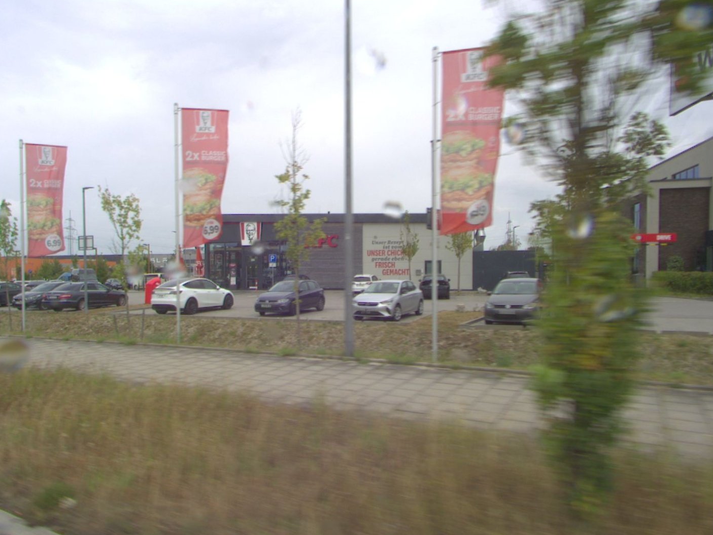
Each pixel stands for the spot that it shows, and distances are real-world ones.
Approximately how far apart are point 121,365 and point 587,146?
779cm

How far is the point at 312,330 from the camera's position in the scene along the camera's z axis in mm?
17229

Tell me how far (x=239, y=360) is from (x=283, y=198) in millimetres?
7020

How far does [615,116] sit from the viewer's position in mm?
2707

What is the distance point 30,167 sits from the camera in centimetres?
1729

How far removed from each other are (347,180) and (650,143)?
5.95m

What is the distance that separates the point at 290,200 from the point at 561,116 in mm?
10908

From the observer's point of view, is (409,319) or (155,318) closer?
(409,319)

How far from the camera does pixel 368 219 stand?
40.8 meters

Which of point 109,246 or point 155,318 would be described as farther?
point 155,318

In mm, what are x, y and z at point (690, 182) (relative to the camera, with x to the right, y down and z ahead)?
(21501, -5210, 34857)

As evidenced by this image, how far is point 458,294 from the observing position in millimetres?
34349

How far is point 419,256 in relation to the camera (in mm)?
40537

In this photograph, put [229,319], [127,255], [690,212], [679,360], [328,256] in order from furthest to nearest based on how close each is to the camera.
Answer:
[328,256] > [690,212] > [229,319] > [127,255] > [679,360]

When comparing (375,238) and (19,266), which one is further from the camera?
(375,238)

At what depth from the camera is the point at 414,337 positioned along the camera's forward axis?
51.4 feet

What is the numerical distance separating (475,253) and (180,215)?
29355mm

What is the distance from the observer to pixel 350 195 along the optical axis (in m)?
8.42

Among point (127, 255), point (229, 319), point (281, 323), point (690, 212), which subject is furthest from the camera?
point (690, 212)

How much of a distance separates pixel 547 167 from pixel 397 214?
37595 millimetres

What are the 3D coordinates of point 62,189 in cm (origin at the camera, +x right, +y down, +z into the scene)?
(-1111, -283, 1796)

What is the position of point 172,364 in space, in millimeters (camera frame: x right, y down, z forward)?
(-3149, 1581, 8185)

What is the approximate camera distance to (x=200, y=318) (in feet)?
66.6
